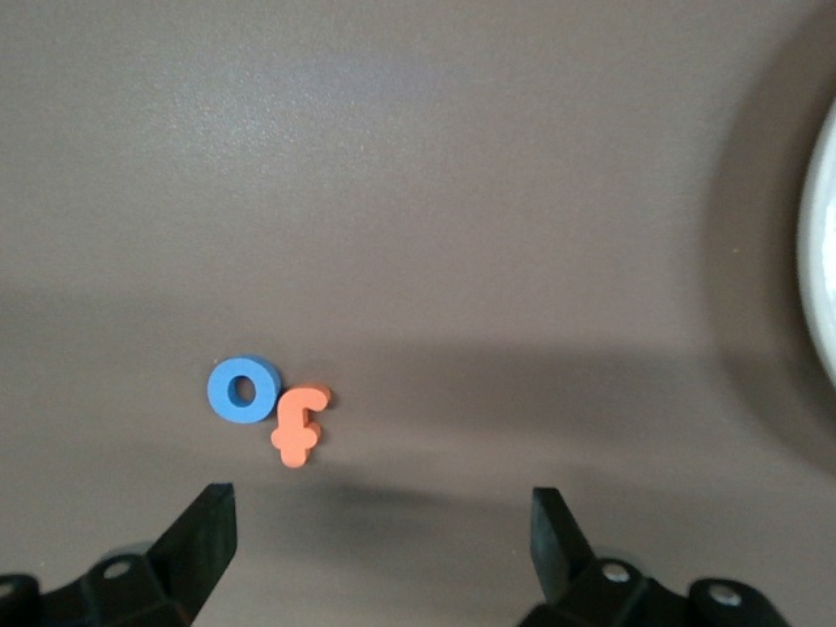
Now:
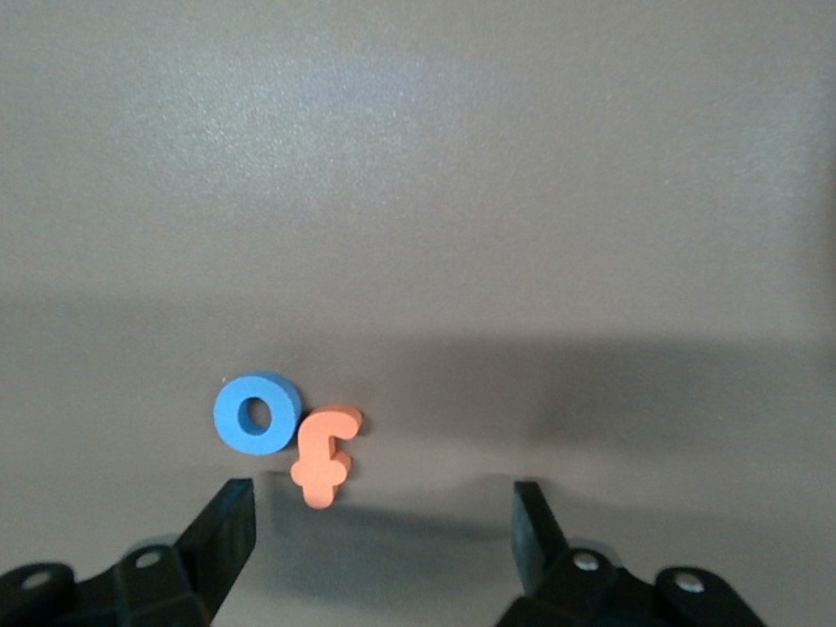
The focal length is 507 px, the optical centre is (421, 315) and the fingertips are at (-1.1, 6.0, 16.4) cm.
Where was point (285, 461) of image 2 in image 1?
[266, 429]
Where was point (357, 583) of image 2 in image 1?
[325, 533]
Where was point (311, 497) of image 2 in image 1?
[287, 458]
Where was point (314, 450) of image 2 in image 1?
[290, 419]
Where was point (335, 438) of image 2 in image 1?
[307, 410]
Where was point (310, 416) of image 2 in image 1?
[288, 391]
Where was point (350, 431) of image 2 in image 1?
[321, 405]
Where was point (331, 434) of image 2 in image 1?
[304, 407]
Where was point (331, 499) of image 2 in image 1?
[303, 460]
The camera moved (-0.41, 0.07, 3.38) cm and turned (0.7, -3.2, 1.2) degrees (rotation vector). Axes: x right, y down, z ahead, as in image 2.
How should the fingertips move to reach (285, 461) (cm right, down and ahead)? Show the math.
Match in image 1: (266, 429)
Lens distortion: small
With the camera's turn undone = (266, 429) rotated by (-0.7, 3.2, -1.2) degrees = (299, 437)
Shift in y = 437 − 461 = -24 px
Pixels from centre = 437 − 315 = 122 px
Depth = (focal length × move down − pixels from centre × move ahead) / shift = (507 × 0.07 − 122 × 3.38) / (-24) = (35.49 − 412.36) / (-24) = -376.87 / (-24) = 15.7 cm
Right of the camera = (x − centre x) × depth / focal length = (285 − 421) × 15.7 / 507 = -4.2 cm
Down from the camera = (y − centre y) × depth / focal length = (461 − 315) × 15.7 / 507 = 4.5 cm
From the fingertips = (right, down, depth) − fingertips = (-4.2, 4.5, 15.7) − (-1.1, 6.0, 16.4) = (-3.1, -1.5, -0.7) cm
Between the fingers? maybe
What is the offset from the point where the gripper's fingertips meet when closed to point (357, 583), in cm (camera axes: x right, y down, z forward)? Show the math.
Match in image 1: (325, 533)
Lens distortion: small
With the camera's turn undone = (325, 533) rotated by (-0.7, 3.2, -1.2) degrees = (358, 540)
Shift in y = 540 − 583 = -43 px
Pixels from centre = 540 − 315 = 225 px
Depth = (focal length × move down − pixels from centre × move ahead) / shift = (507 × 0.07 − 225 × 3.38) / (-43) = (35.49 − 760.5) / (-43) = -725.01 / (-43) = 16.9 cm
Right of the camera = (x − centre x) × depth / focal length = (357 − 421) × 16.9 / 507 = -2.1 cm
Down from the camera = (y − centre y) × depth / focal length = (583 − 315) × 16.9 / 507 = 8.9 cm
From the fingertips = (right, down, depth) − fingertips = (-2.1, 8.9, 16.9) − (-1.1, 6.0, 16.4) = (-1.0, 2.9, 0.5) cm
Between the fingers? no
